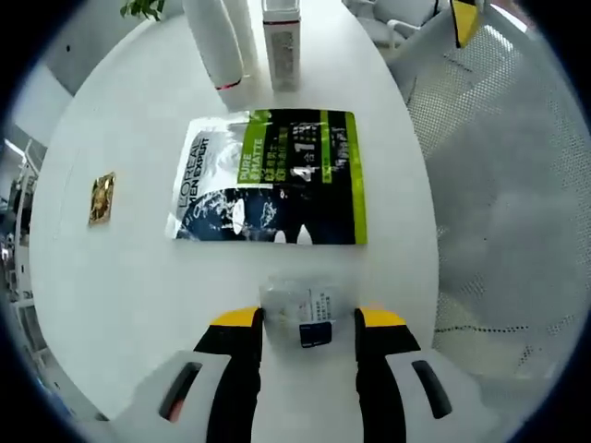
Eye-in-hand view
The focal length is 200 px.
So which is further, point (250,261) or point (199,366)?
Options: point (199,366) | point (250,261)
=> point (250,261)
please estimate depth for point (267,242)
Options: 6.8 centimeters | 13.6 centimeters
=> 13.6 centimeters
distance point (199,366) and point (250,261)
Options: 9.0 centimeters | 13.2 centimeters | 6.2 centimeters | 4.2 centimeters
=> 9.0 centimeters
Determine whether point (245,244) is located at a distance greater than 7 centimeters from the camera.
Options: No | Yes
=> Yes
Point (364,164) — depth?
Options: 15.1 centimeters | 27.6 centimeters
=> 15.1 centimeters
Please report the distance between the lens and point (391,294).
Options: 6.7 centimeters | 26.2 centimeters | 13.2 centimeters | 51.9 centimeters
=> 13.2 centimeters
What distance separates point (131,212) from the camera?
Options: 14.3 centimeters | 7.9 centimeters | 4.4 centimeters | 2.4 centimeters
=> 14.3 centimeters
